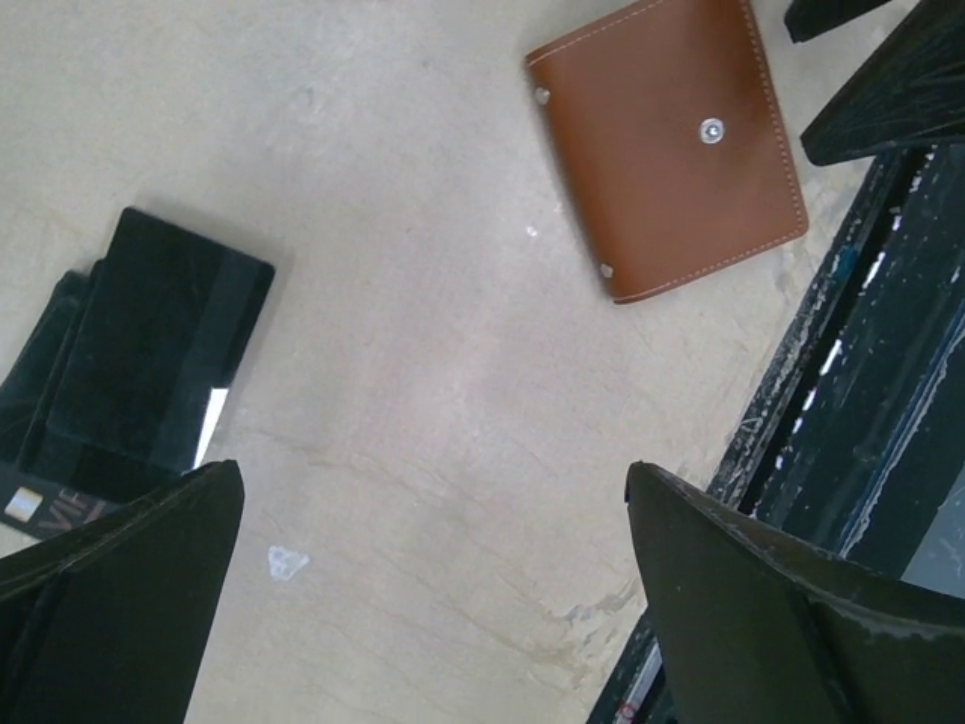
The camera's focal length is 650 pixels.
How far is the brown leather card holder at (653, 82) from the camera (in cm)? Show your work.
Real size ≈ 8.1 cm
Edge pixels: (565, 176), (777, 103)
Apparent size = √((777 - 565)² + (176 - 103)²) = 224 px
Depth = focal length · real size / apparent size = 650 · 8.1 / 224 = 23.5 cm
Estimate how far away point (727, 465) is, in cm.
32.0
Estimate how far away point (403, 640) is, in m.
0.300
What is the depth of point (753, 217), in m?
0.250
